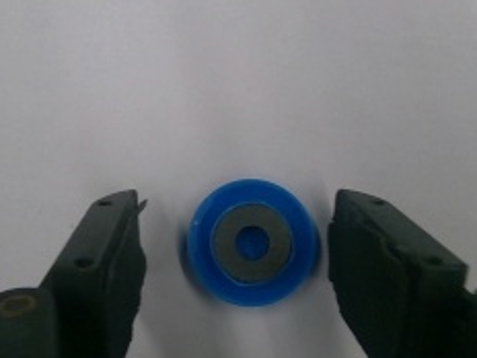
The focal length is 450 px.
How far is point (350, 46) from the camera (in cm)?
11.2
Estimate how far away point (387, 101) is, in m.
0.110
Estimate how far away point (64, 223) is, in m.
0.113
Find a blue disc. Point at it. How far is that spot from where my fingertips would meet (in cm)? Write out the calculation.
Where the fingertips would meet: at (231, 221), depth ≈ 11.2 cm
Blue disc: at (253, 235), depth ≈ 10.5 cm
Ahead = object depth - fingertip depth = 10.5 - 11.2 = -0.7 cm
Right of the fingertips ≈ 0.5 cm
Down from the fingertips ≈ 0.3 cm
Straight-line distance = √(ahead² + right² + down²) = √((-0.7)² + 0.5² + 0.3²) = 0.9 cm
